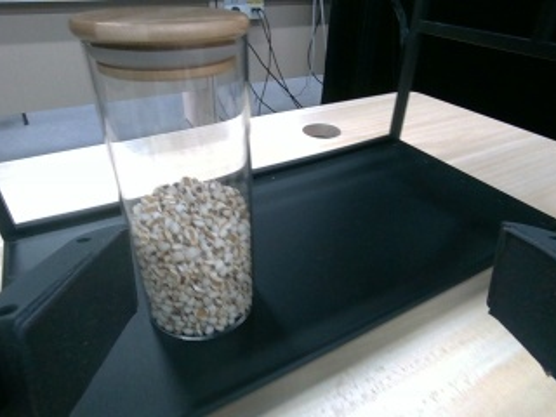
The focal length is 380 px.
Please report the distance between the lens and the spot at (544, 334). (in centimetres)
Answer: 7.5 centimetres.
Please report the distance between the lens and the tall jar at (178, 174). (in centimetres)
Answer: 15.7 centimetres.
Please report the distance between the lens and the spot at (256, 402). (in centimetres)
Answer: 18.1 centimetres.
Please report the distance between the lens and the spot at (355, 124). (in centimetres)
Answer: 50.9 centimetres.
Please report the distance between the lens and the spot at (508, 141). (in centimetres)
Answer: 46.7 centimetres.
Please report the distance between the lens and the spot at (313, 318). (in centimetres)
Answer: 21.5 centimetres.
